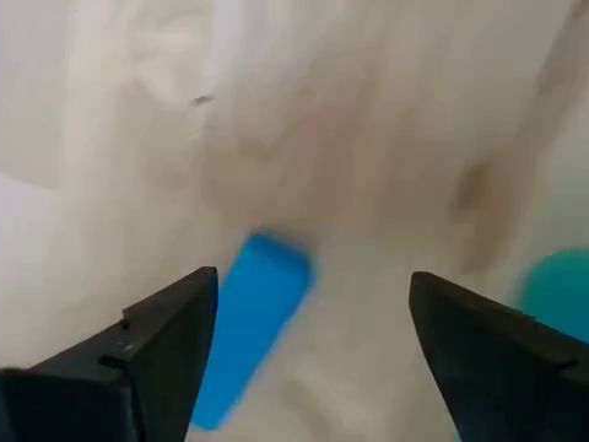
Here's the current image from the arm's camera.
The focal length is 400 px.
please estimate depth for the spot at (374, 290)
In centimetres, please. 14.4
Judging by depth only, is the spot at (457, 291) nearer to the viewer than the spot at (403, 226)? Yep.
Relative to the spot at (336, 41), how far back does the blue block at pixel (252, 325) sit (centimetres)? 2.3
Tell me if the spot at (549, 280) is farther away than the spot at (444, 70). Yep.
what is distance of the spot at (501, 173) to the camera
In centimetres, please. 12.9
